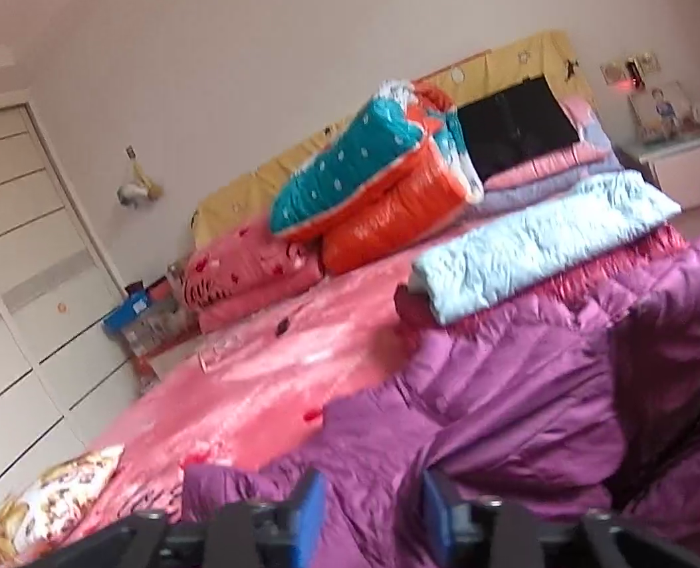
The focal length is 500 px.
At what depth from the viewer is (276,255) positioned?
174.4cm

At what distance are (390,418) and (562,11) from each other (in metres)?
1.829

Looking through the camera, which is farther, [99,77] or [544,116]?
[99,77]

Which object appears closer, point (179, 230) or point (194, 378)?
point (194, 378)

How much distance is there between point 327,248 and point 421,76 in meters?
0.838

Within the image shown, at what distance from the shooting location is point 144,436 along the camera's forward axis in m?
1.095

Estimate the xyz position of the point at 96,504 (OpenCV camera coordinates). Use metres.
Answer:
(-0.509, 0.411, 0.821)

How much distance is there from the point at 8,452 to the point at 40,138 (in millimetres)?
1821

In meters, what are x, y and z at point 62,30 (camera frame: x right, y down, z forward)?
(-1.602, -1.503, 2.213)

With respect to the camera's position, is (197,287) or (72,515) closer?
(72,515)

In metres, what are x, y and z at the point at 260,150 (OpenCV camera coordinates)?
(-0.409, -0.621, 2.220)

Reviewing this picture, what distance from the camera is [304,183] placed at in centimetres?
162.1

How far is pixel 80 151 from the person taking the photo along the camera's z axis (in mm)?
2496

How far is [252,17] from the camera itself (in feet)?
6.587

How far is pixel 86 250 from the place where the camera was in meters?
2.604

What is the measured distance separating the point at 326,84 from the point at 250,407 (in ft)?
5.146

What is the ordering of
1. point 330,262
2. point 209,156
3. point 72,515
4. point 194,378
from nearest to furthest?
point 72,515 < point 194,378 < point 330,262 < point 209,156

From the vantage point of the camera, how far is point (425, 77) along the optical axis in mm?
1885

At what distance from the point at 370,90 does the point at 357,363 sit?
1470 millimetres

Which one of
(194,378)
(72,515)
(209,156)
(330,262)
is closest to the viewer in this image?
(72,515)

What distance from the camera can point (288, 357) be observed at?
1.108 metres

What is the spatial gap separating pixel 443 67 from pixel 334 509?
1861 mm

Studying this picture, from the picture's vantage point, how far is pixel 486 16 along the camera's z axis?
174.4cm
